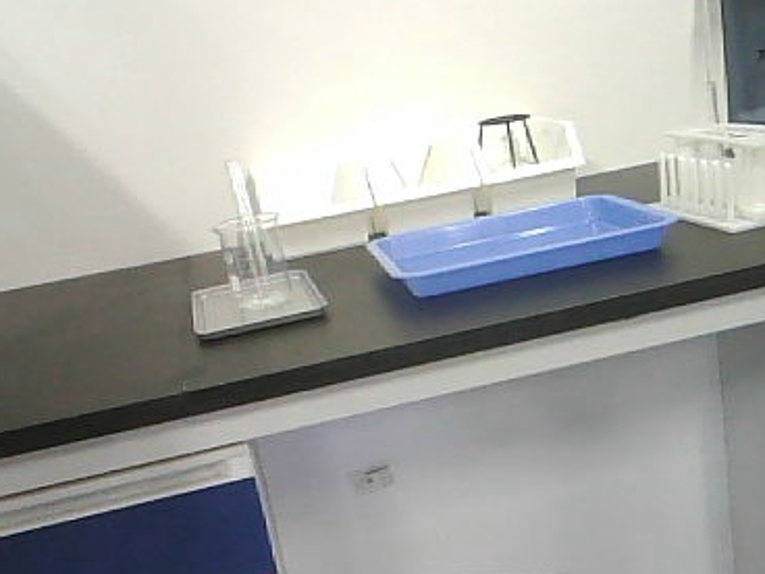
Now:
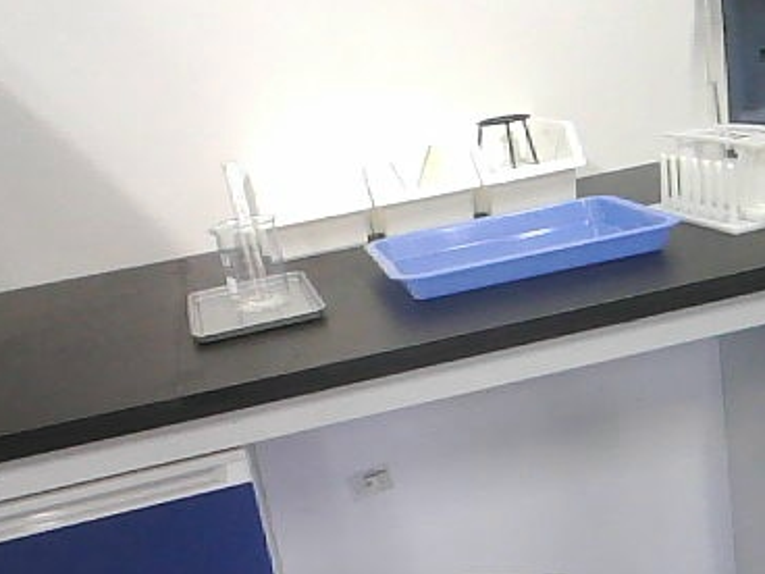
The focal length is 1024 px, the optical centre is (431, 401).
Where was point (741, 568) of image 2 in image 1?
[739, 565]
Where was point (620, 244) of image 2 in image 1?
[619, 242]
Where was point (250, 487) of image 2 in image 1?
[252, 482]
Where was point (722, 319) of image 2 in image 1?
[718, 316]
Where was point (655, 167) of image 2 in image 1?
[654, 166]
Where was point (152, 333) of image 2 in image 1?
[156, 331]
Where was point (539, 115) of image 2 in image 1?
[539, 115]
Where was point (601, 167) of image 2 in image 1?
[601, 166]
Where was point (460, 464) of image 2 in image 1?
[460, 461]
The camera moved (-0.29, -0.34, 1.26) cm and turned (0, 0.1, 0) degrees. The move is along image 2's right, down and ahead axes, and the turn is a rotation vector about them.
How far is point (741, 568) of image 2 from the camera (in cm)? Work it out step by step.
In image 1: (739, 565)
Lens distortion: small
Without the rotation = (739, 565) rotated by (0, -0.1, 0) degrees = (737, 565)
Parallax in x = 737 - 741 = -4 px, too small to triangulate
Depth by eye ≈ 155.2 cm
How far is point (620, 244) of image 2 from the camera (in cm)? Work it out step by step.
In image 1: (619, 242)
Lens distortion: small
Without the rotation = (619, 242) rotated by (0, -0.1, 0) degrees = (617, 242)
Parallax in x = 617 - 620 = -3 px, too small to triangulate
Depth by eye ≈ 111.2 cm
